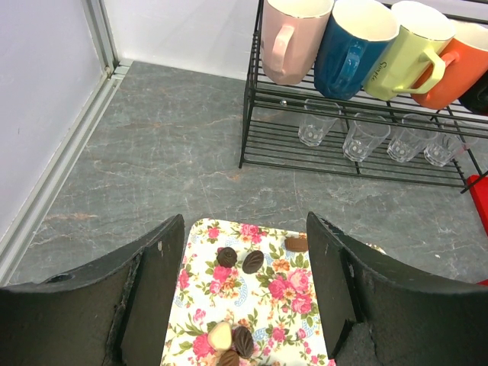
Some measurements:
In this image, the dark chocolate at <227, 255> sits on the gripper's left.
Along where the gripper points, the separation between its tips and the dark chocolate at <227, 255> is 10.8 cm.
